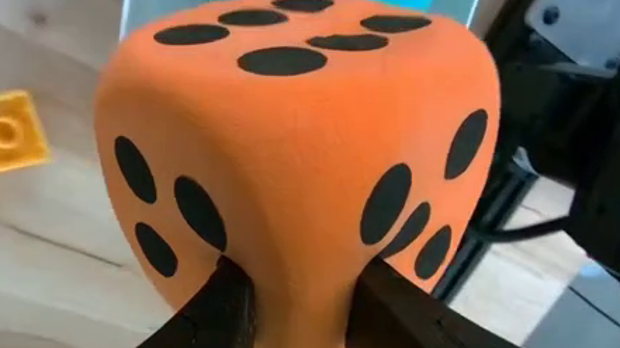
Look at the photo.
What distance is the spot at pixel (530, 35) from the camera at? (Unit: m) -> approx. 0.253 m
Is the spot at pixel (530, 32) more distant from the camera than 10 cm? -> yep
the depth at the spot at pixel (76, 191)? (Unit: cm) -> approx. 22.5 cm
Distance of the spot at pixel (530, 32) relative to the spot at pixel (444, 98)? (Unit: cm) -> approx. 18.7 cm
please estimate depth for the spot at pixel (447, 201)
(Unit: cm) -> approx. 11.2 cm
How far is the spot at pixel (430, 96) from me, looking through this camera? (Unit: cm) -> approx. 9.2 cm
